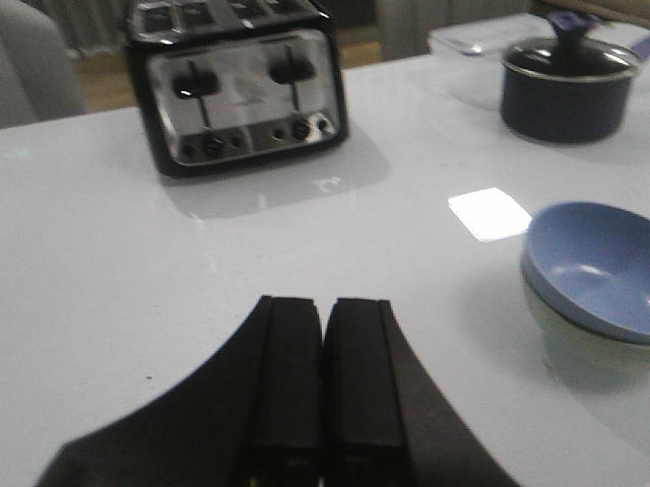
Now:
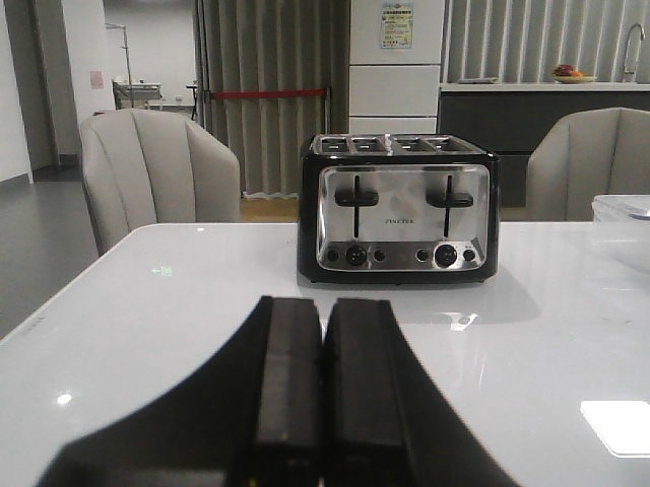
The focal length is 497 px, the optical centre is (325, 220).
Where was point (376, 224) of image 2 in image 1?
[224, 110]
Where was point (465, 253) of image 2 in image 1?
[319, 123]
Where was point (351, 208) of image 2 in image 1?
[194, 98]
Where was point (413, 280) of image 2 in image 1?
[274, 158]
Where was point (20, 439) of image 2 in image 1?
out of view
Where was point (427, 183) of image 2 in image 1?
[266, 58]
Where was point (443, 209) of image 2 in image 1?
[288, 84]
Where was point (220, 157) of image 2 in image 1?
[35, 27]
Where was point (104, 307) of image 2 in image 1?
out of view
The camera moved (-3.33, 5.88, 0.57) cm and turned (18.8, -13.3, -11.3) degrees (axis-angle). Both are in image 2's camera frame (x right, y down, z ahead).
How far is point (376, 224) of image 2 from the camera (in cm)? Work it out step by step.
In image 1: (224, 110)
Lens distortion: small
Corrected for the turn = (224, 110) rotated by (-18.8, 13.3, 11.3) degrees = (349, 269)
Shift in y = 269 - 224 = 45 px
Pixels from centre = 269 - 220 = 49 px
Depth = (focal length · move down - pixels from centre · move ahead) / shift = (497 · 5.88 - 49 · 0.57) / 45 = (2922.36 - 27.93) / 45 = 2894.43 / 45 = 64.3 cm
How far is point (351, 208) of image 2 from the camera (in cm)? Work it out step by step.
In image 1: (194, 98)
Lens distortion: small
Corrected for the turn = (194, 98) rotated by (-18.8, 13.3, 11.3) degrees = (324, 254)
Shift in y = 254 - 208 = 46 px
Pixels from centre = 254 - 220 = 34 px
Depth = (focal length · move down - pixels from centre · move ahead) / shift = (497 · 5.88 - 34 · 0.57) / 46 = (2922.36 - 19.38) / 46 = 2902.98 / 46 = 63.1 cm
